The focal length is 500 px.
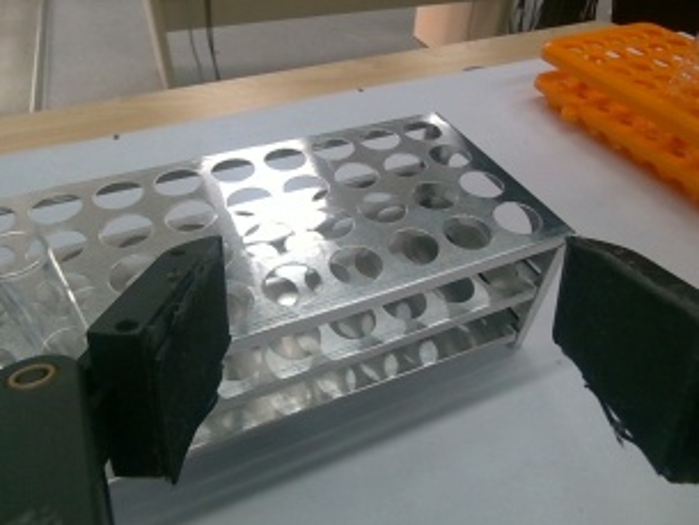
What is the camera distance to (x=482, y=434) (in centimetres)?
21.0

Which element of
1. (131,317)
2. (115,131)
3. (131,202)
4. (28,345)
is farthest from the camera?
(115,131)

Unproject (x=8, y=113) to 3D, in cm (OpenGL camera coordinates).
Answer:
(-116.6, 50.9, -166.5)

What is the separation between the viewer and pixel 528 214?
0.199m

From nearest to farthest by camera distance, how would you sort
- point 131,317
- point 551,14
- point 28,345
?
point 131,317, point 28,345, point 551,14

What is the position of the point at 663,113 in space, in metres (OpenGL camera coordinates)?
(0.203, 0.096, -0.323)

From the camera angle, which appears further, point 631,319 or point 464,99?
point 464,99

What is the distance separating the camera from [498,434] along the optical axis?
21.0 centimetres

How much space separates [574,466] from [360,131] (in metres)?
0.171

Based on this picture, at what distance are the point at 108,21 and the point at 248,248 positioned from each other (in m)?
2.654

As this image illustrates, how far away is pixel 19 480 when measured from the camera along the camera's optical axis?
0.161 feet

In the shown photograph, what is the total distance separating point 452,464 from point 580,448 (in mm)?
55

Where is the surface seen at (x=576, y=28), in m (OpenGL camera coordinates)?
(0.276, 0.285, -0.606)

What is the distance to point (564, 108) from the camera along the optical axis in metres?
0.383

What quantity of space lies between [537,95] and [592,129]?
2.63 inches

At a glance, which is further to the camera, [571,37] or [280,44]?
[280,44]

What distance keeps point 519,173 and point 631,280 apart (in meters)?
0.283

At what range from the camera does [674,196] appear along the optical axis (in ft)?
1.092

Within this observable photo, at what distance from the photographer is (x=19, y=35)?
2.162m

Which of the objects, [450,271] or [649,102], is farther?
[649,102]

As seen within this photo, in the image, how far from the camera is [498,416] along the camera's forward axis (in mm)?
216

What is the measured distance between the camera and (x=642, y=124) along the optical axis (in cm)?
35.1
